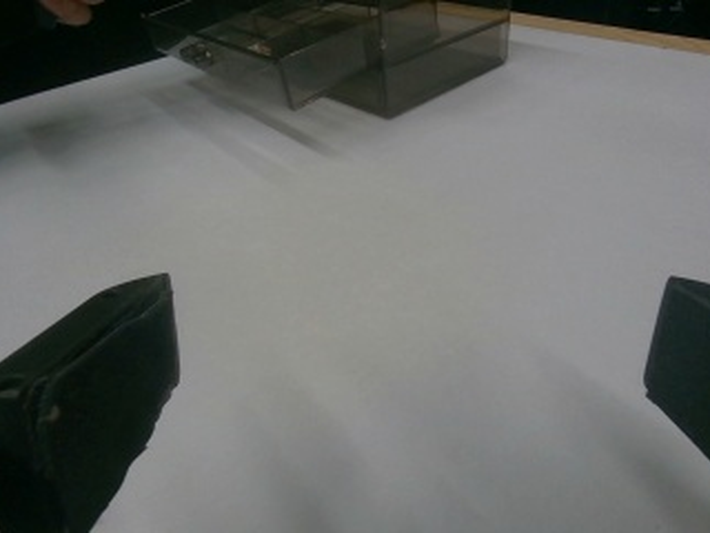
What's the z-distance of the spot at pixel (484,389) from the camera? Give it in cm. 16.4
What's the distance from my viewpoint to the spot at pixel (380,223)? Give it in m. 0.244
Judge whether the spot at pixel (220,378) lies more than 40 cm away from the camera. Nope.
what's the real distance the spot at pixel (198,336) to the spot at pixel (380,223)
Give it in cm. 10.3
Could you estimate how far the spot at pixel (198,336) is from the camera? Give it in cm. 20.0
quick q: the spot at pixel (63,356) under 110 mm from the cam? Yep.
